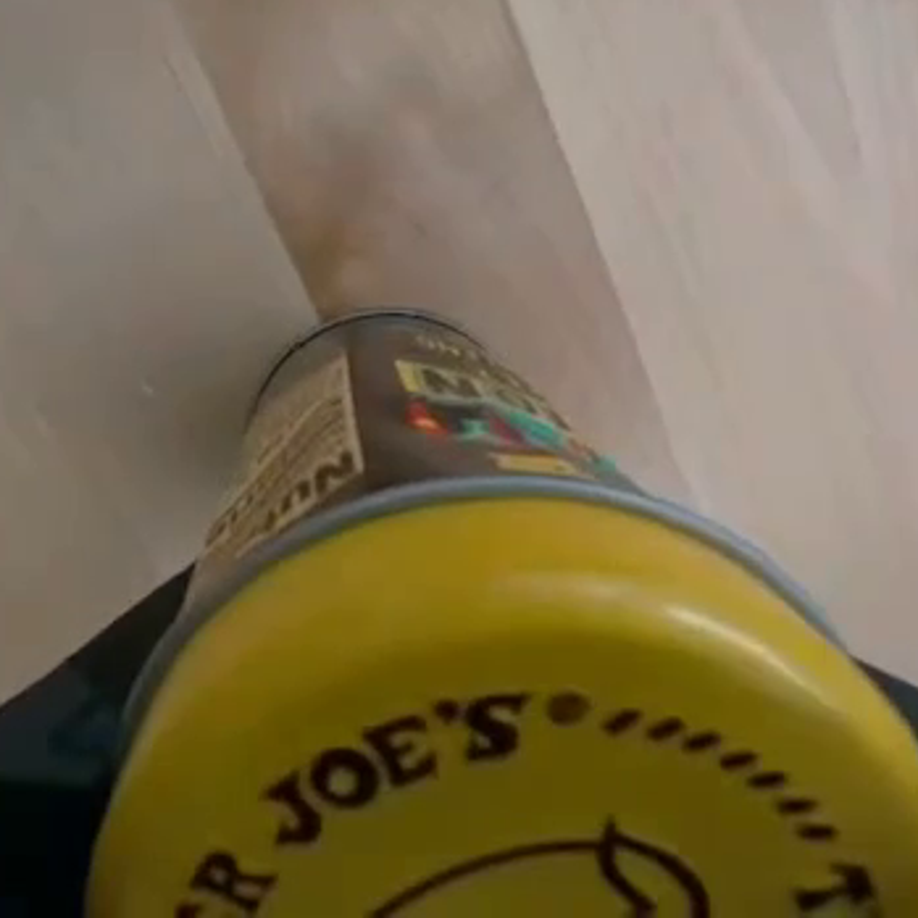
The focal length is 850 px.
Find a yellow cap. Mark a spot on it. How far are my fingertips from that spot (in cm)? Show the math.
Where the fingertips would meet: pixel (426, 589), depth: about 10.9 cm
Yellow cap: pixel (508, 716), depth: about 4.4 cm
Ahead = object depth - fingertip depth = 4.4 - 10.9 = -6.5 cm
Right of the fingertips: about -0.2 cm
Down from the fingertips: about -0.4 cm
Total distance = sqrt(ahead^2 + right^2 + down^2) = sqrt((-6.5)^2 + (-0.2)^2 + (-0.4)^2) = 6.5 cm
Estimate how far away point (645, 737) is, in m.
0.044
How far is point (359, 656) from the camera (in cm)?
4.5
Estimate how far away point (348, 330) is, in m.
0.132
